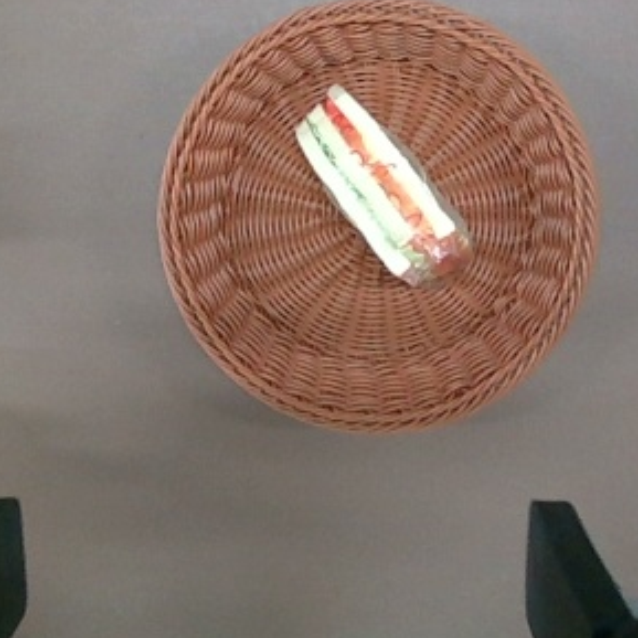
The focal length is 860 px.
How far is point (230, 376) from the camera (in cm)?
58.5
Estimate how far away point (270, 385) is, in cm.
59.4
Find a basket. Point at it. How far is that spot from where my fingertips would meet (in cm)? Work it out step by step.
Where the fingertips would meet: pixel (282, 513), depth: about 16.3 cm
Basket: pixel (254, 294), depth: about 62.2 cm
Ahead = object depth - fingertip depth = 62.2 - 16.3 = 45.9 cm
Right of the fingertips: about -5.4 cm
Down from the fingertips: about -1.2 cm
Straight-line distance = sqrt(ahead^2 + right^2 + down^2) = sqrt(45.9^2 + (-5.4)^2 + (-1.2)^2) = 46.2 cm
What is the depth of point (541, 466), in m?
0.649
